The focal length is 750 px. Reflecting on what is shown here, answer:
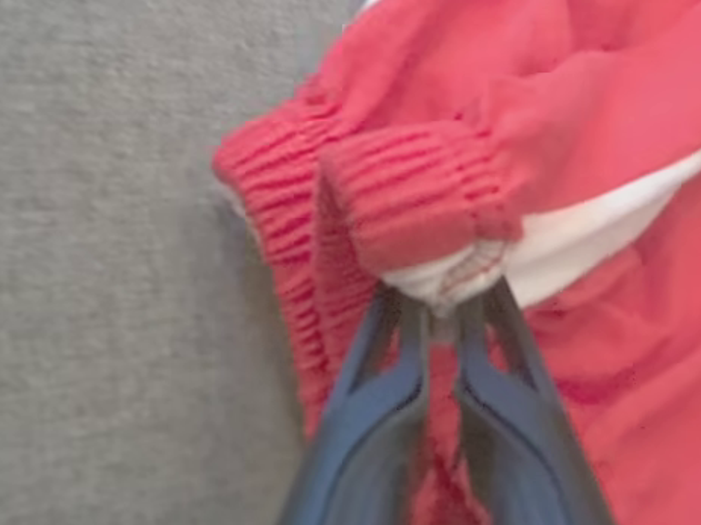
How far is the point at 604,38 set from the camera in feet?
0.560

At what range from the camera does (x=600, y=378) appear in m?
0.145

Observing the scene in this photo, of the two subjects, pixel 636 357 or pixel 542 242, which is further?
pixel 636 357

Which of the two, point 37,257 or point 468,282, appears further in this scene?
point 37,257

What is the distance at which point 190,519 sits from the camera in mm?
131

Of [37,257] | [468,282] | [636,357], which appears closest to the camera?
[468,282]

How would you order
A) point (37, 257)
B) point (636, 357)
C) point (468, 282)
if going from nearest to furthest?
1. point (468, 282)
2. point (37, 257)
3. point (636, 357)

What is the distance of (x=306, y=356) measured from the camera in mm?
132

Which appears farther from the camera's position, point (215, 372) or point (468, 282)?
point (215, 372)

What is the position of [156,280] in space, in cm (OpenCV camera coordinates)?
(-3.3, 0.3, 13.2)

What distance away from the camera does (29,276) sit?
12.2 cm

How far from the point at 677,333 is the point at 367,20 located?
0.094 metres

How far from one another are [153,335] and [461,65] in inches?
3.22

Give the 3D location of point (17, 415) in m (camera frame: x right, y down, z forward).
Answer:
(-0.049, 0.022, 0.119)

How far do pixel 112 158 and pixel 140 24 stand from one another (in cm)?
2.6

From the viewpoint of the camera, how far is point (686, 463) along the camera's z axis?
15.3cm

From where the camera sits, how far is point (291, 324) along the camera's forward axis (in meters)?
0.132

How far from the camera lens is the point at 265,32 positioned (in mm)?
148

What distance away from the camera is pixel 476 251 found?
0.317 feet

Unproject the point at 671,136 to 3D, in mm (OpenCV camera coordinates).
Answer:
(66, -25, 145)

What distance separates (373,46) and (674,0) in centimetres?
10.3

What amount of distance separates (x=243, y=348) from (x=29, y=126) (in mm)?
51
